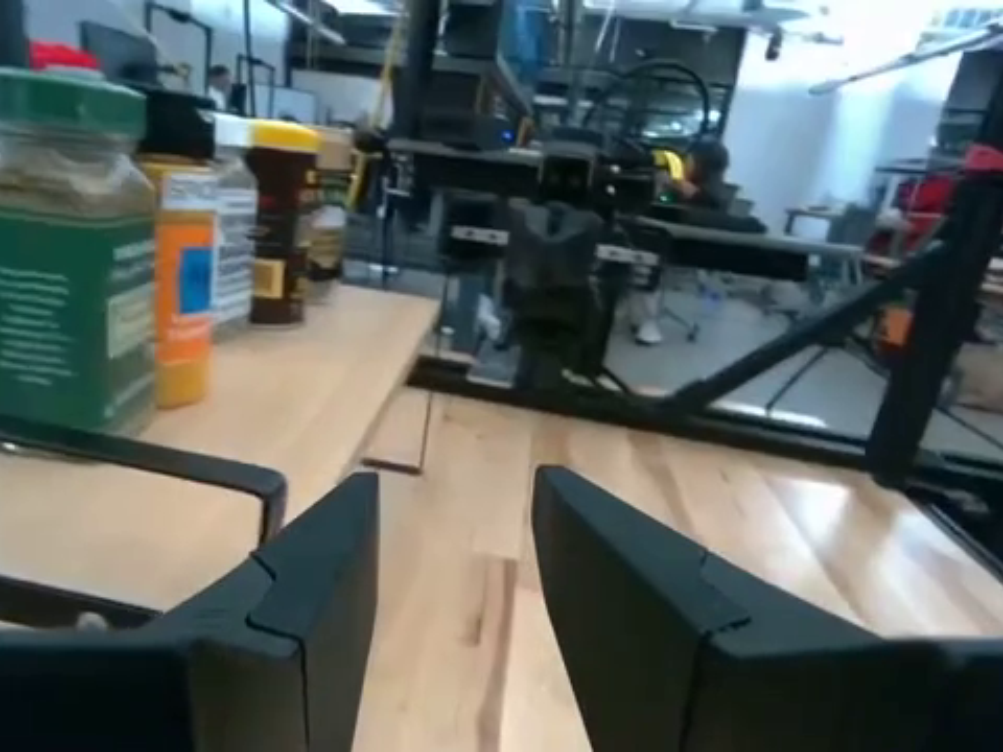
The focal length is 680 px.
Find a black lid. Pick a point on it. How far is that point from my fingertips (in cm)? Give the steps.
Where the fingertips would meet: at (465, 501), depth ~ 11.0 cm
Black lid: at (180, 124), depth ~ 22.2 cm
Forward = object depth - fingertip depth = 22.2 - 11.0 = 11.2 cm
Right of the fingertips ~ -8.3 cm
Down from the fingertips ~ -10.4 cm
Total distance = sqrt(forward**2 + right**2 + down**2) = sqrt(11.2**2 + (-8.3)**2 + (-10.4)**2) = 17.4 cm
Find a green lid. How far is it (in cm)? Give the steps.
Position in the image: (17, 97)
Edges: (53, 129), (59, 73)
Size in the image = sqrt((59 - 53)**2 + (129 - 73)**2) = 56 px
True size ~ 1.4 cm
Distance = focal length * true size / size in the image = 680 * 1.4 / 56 = 17.0 cm
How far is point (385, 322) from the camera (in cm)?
42.7
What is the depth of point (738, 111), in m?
4.87
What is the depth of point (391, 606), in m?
0.40
